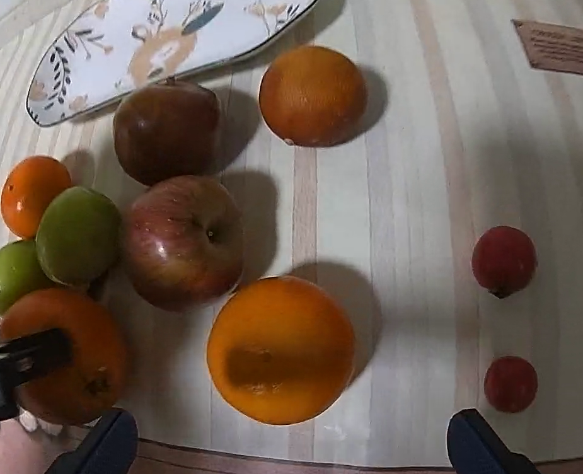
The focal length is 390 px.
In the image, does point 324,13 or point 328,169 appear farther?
point 324,13

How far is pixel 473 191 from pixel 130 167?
17.9 centimetres

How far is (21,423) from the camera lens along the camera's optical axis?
22.4cm

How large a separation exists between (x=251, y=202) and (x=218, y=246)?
2.06 inches

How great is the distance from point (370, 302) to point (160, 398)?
5.05 inches

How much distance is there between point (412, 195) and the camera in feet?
0.633

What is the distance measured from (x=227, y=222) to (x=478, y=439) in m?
0.133

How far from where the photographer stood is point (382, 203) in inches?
7.72

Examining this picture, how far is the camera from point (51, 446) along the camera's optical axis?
21.1 centimetres

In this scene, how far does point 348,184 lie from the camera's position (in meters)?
0.204

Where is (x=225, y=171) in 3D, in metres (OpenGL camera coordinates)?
(-0.039, 0.039, -0.226)

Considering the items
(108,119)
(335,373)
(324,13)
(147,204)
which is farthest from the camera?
(108,119)

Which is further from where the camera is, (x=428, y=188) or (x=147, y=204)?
(x=428, y=188)

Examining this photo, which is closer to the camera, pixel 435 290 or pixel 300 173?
pixel 435 290

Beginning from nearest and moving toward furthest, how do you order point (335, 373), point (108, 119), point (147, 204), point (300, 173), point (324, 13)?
point (335, 373) < point (147, 204) < point (300, 173) < point (324, 13) < point (108, 119)

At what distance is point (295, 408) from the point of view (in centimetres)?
14.3

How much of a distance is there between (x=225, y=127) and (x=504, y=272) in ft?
0.582

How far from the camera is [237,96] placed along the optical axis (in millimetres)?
241

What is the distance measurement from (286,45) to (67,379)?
0.238 metres

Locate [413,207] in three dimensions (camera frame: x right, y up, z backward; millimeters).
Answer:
(61, 16, -191)

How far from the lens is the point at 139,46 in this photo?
0.280 meters

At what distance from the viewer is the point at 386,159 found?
202mm

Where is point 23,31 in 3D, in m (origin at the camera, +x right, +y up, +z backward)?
(-0.370, 0.311, -0.398)
